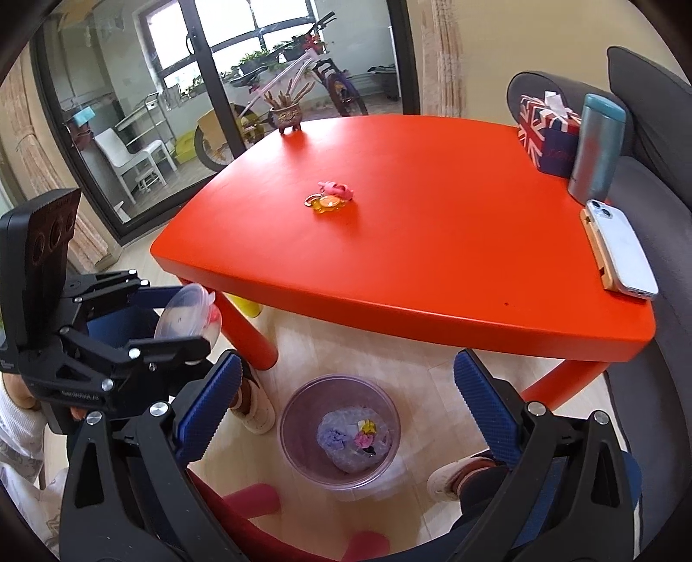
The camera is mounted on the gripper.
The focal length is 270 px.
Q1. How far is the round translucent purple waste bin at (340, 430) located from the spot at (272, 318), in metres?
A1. 0.428 metres.

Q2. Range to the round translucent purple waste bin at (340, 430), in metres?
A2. 0.534 metres.

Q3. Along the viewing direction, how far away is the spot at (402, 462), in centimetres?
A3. 49.5 centimetres.

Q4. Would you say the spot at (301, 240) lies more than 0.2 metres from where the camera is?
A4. Yes.

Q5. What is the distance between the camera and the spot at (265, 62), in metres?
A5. 1.351 metres.

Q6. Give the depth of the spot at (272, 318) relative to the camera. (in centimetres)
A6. 82.7 centimetres.

